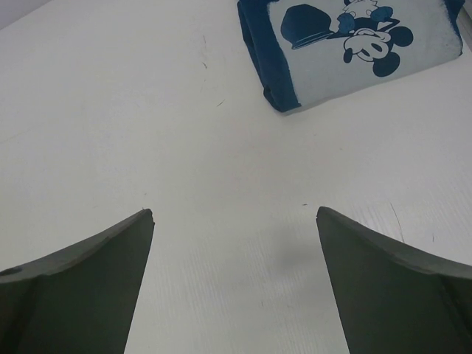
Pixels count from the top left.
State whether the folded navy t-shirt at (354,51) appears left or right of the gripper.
Going by the photo, right.

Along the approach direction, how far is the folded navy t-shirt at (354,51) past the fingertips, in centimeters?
22.5 centimeters forward.

